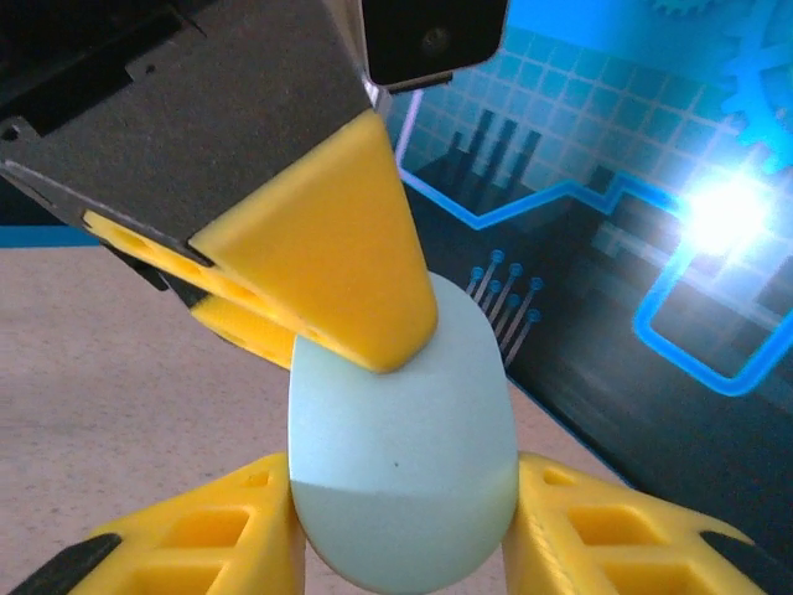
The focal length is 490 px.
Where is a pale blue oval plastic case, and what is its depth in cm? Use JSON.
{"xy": [403, 470], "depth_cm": 7.9}
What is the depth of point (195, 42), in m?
0.072
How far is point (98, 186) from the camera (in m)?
0.068
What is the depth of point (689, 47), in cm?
49.0
